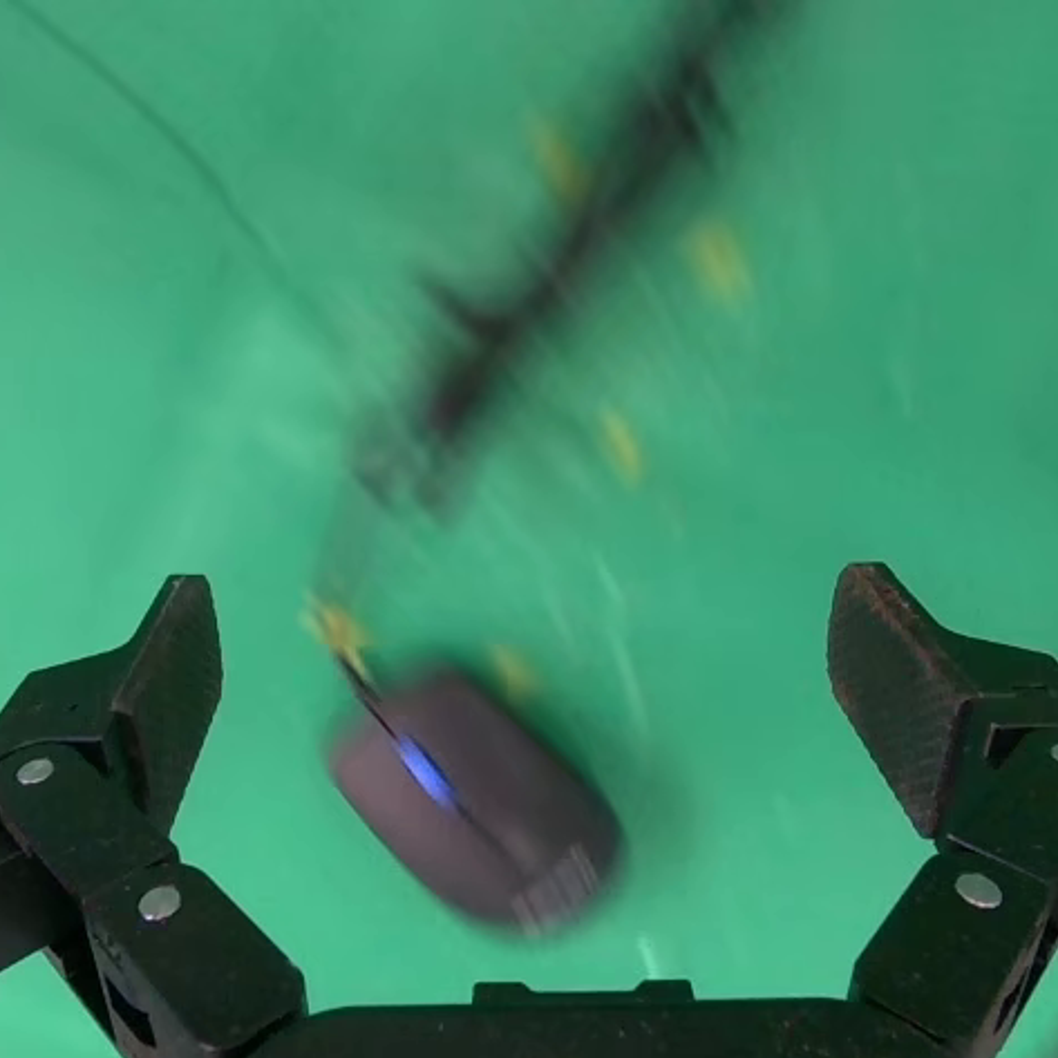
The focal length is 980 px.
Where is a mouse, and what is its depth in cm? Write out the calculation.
Pixel: (479, 792)
Edge pixels: (404, 865), (529, 728)
Apparent size = √((529 - 404)² + (865 - 728)²) = 185 px
True size ≈ 6.3 cm
Depth = focal length × true size / apparent size = 980 × 6.3 / 185 = 33.4 cm
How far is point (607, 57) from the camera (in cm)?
23.7
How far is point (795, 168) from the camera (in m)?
0.259
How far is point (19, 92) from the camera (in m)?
0.213
